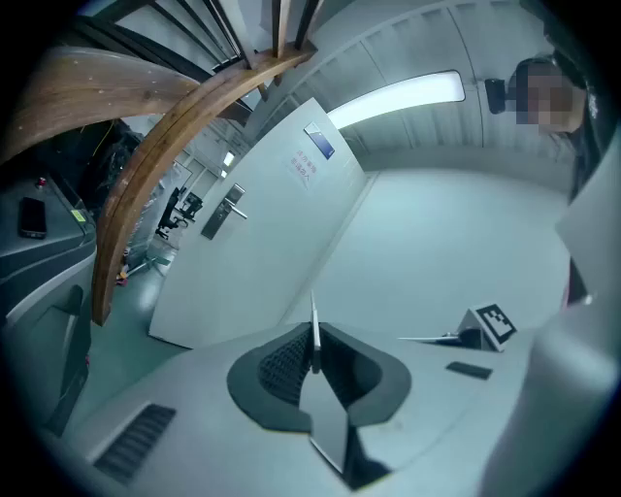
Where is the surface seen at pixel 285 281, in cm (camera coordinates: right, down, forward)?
(-20.0, 25.1, 108.4)

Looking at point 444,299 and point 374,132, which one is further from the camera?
point 374,132

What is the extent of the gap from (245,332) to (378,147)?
2.292m

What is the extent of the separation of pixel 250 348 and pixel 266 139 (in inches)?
40.05

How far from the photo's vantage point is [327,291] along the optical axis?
1035 mm

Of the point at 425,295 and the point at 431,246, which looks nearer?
the point at 425,295

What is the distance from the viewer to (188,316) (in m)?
0.726

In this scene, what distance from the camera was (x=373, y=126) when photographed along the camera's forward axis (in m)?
1.236

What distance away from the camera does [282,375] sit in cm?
6.5

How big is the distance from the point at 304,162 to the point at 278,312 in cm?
114.3

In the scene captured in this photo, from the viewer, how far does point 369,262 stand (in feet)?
3.135

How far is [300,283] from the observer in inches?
45.99

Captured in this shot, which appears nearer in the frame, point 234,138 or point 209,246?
point 209,246

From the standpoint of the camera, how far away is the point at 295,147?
0.856 meters

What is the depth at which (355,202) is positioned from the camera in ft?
4.208

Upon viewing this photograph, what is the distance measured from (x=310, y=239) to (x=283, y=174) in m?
0.506

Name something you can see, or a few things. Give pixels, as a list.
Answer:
- key (315, 315)

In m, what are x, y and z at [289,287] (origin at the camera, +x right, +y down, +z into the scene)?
(-0.176, 0.305, 1.117)
